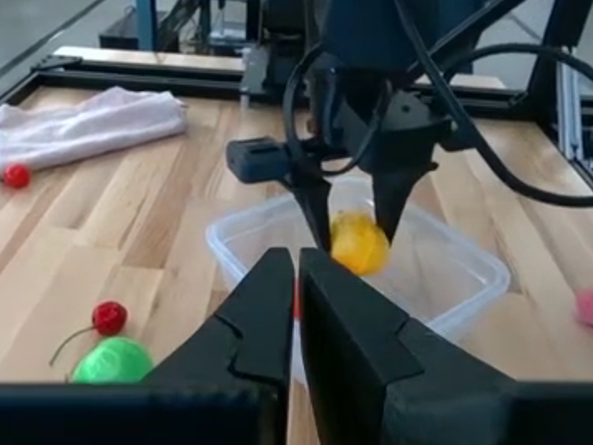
sideways alignment to the tupperware at pixel (450, 269):
right by 0.164 meters
remaining stroke from fingertips to the tupperware at pixel (450, 269):
0.329 meters
